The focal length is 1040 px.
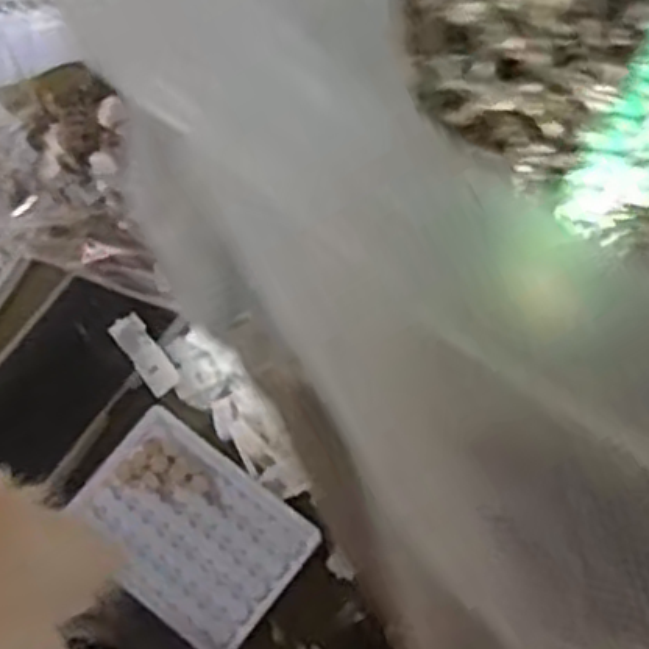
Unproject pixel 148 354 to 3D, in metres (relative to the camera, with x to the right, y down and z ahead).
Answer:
(-0.111, 0.019, 0.658)

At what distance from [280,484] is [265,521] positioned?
2.5 centimetres

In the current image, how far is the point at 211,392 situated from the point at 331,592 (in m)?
0.144

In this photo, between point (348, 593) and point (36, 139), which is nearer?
point (348, 593)

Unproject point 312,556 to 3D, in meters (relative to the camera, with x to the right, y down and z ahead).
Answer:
(-0.007, 0.139, 0.620)

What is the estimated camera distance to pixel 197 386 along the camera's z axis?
65.8 cm

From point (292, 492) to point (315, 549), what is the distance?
0.037 m

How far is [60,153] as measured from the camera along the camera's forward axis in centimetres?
69.4

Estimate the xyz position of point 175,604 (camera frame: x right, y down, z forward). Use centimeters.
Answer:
(-8.6, 16.1, 59.7)

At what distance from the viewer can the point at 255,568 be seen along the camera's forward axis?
601mm

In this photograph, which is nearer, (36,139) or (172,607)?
(172,607)

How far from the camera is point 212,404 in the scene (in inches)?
25.85

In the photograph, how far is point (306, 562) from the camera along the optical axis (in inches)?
24.30

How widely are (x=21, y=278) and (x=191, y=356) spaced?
131mm

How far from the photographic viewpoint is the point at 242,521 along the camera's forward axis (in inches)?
24.02

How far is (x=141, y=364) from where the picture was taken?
65.8 cm

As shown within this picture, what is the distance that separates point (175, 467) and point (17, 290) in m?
0.168

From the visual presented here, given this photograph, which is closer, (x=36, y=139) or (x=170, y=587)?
(x=170, y=587)

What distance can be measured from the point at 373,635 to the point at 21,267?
12.97 inches

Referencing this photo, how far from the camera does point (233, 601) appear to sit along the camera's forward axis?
59.5 cm

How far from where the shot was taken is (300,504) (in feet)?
2.024
